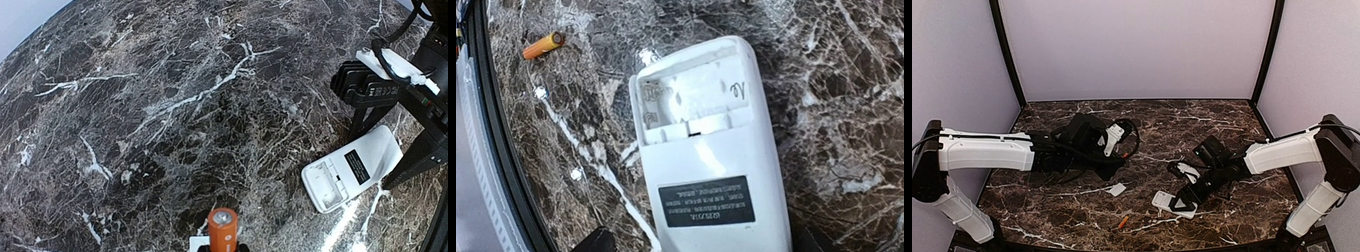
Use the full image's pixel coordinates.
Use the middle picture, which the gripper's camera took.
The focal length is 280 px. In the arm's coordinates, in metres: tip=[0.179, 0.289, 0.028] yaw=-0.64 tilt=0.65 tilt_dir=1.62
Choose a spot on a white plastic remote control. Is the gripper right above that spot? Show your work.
White plastic remote control: pixel (713, 176)
Going straight down, the gripper lands at: (707, 242)
Gap right in the image ≈ 0.002 m
Gap up in the image ≈ 0.027 m
Image right, in the arm's axes = (cos(yaw), sin(yaw)) = (cos(-0.64), sin(-0.64)) = (0.802, -0.597)
Image up, in the arm's axes = (-sin(yaw), cos(yaw)) = (0.597, 0.802)
Move = gap right · image right + gap up · image up = 0.002 · (0.802, -0.597) + 0.027 · (0.597, 0.802) = (0.018, 0.020) m
Target = tip + move = (0.179, 0.289) + (0.018, 0.020) = (0.197, 0.309) m
Length of the move = √(0.018² + 0.020²) = 0.027 m
Lined up (within 0.02 m)? 0.027 ≥ 0.02, so no
